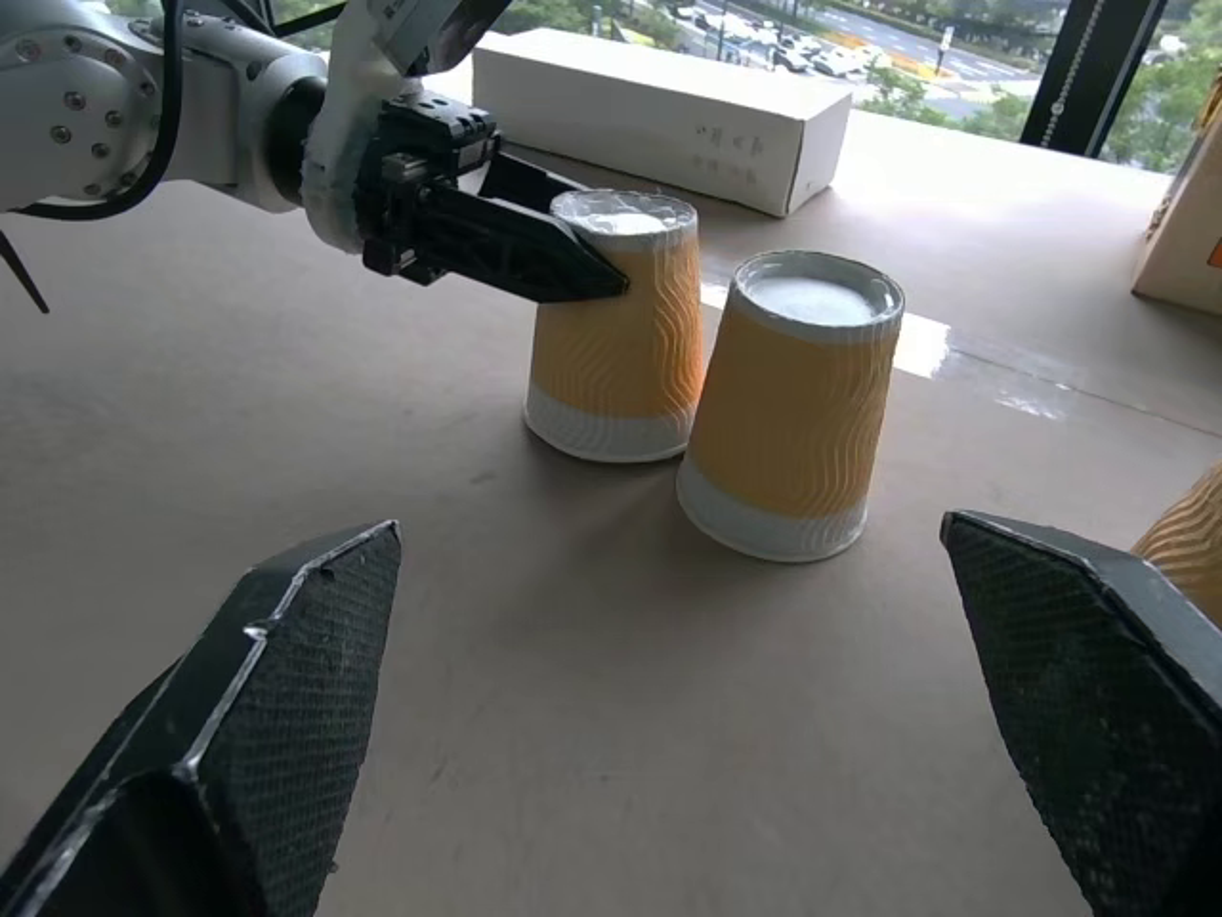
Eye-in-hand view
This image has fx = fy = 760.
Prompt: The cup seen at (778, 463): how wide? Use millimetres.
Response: Just about 59 millimetres.

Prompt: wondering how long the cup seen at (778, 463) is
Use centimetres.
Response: 10.5 centimetres or so.

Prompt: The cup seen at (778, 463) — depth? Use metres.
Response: That's 0.246 metres.

